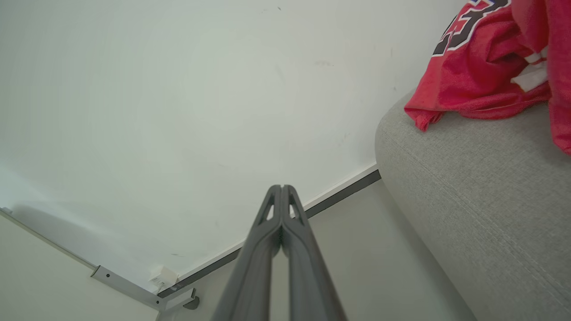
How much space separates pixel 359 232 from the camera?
2.189ft

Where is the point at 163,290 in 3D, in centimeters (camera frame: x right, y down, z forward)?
(-55.7, 51.6, 98.9)

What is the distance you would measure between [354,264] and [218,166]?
512 mm

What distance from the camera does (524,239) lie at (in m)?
0.164

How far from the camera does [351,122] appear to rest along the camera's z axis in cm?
65.3

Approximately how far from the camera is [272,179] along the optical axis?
75.2 cm

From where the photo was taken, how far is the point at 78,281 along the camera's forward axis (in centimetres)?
71.0

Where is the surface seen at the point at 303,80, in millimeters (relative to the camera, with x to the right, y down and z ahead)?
(51, -262, 587)

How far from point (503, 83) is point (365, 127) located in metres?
0.449

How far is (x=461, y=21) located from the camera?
21.9 centimetres

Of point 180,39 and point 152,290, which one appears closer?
point 180,39

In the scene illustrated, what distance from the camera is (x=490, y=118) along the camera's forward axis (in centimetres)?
22.7

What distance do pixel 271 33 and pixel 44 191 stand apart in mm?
951

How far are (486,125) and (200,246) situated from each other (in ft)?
3.150

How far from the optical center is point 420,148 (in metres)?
0.295

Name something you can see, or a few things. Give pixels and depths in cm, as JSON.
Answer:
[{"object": "seat", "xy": [482, 196], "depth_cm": 20.5}]

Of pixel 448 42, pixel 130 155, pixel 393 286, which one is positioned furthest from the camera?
pixel 130 155
